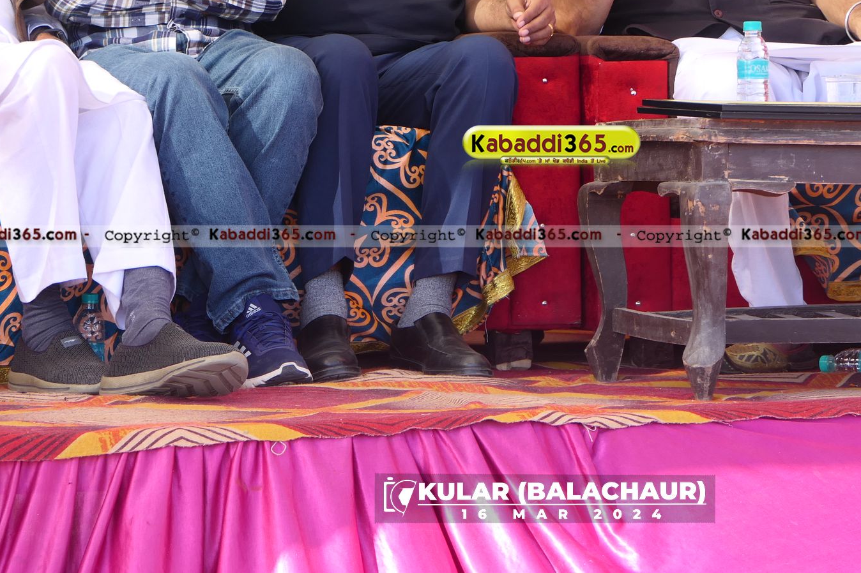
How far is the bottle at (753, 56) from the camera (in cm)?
655.0
